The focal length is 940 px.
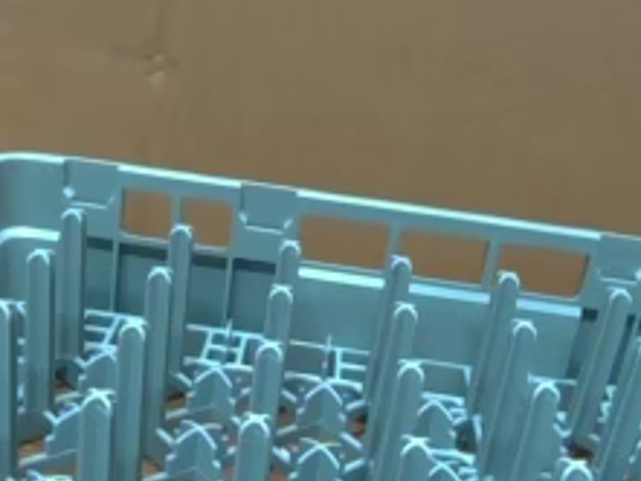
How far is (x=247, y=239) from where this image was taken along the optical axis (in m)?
0.499

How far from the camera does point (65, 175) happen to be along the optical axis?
1.624 feet

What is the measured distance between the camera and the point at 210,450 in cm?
39.2

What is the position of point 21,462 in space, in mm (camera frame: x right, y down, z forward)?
(-132, 98, 401)

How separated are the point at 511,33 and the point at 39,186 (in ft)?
0.930

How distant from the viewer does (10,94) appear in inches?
23.40

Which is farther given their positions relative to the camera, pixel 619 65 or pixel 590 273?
pixel 619 65

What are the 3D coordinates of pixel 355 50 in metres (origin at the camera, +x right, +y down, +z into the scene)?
(0.020, -0.112, 0.573)

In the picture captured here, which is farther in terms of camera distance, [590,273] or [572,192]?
[572,192]

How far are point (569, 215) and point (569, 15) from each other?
0.395 feet

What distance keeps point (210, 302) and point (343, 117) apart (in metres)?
0.154

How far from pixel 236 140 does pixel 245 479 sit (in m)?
0.282

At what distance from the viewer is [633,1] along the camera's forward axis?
0.555 metres

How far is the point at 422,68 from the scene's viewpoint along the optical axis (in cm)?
57.4

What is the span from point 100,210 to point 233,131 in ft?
0.414

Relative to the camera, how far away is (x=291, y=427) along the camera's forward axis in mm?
443

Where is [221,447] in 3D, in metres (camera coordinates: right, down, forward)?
(-0.044, 0.092, 0.410)

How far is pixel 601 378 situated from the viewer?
0.492m

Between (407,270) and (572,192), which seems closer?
(407,270)

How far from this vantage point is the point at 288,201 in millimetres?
496

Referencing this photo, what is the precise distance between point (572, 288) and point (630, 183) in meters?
0.103
